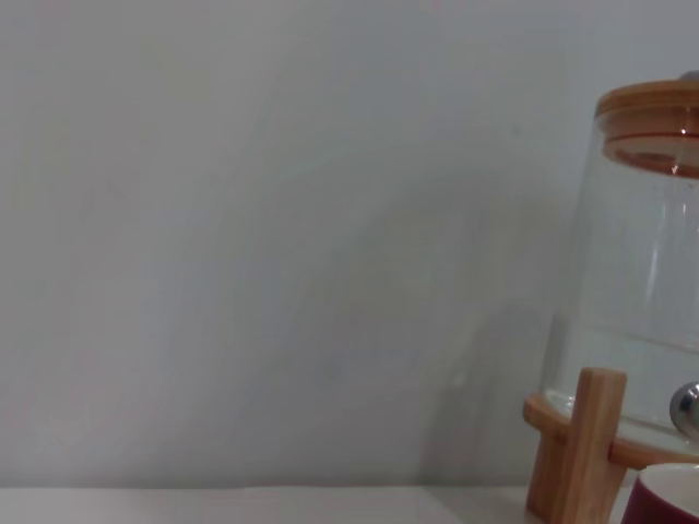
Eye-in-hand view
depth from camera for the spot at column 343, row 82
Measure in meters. 0.489 meters.
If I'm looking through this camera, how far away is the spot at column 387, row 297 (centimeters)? 52.3 centimeters.
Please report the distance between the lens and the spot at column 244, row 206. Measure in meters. 0.466 meters.
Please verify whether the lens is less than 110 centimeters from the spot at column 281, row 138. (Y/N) Y.
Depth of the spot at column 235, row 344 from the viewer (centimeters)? 47.4 centimeters.
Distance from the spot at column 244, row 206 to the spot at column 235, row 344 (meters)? 0.098 meters.
